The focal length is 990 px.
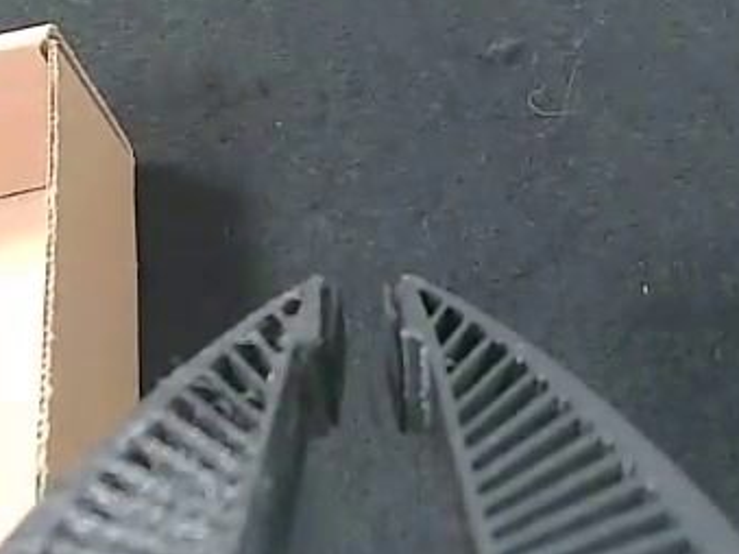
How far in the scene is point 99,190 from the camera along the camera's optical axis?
245mm

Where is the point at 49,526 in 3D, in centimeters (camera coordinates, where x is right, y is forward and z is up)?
(-2.9, 9.4, -2.2)

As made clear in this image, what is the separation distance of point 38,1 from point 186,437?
0.841 feet

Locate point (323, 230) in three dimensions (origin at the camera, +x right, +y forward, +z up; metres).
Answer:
(-0.012, 0.253, 0.012)

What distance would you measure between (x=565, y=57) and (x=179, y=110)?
11.0 centimetres

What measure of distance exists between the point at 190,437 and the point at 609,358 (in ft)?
0.457

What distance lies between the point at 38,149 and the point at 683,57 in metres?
0.174

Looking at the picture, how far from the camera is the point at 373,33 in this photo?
0.282 metres

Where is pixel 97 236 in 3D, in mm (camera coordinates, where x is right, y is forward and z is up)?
(-63, 236, 10)

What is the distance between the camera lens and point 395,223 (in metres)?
0.249

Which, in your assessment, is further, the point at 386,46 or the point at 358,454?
the point at 386,46

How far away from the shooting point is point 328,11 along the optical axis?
29.0 centimetres

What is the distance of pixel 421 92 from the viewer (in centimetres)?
26.8

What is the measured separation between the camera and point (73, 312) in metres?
0.209

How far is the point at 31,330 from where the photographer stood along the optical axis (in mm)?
260

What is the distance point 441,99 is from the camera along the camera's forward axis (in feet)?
0.871

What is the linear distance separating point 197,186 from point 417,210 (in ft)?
0.202

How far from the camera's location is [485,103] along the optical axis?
0.861 feet

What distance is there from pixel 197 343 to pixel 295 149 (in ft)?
0.194
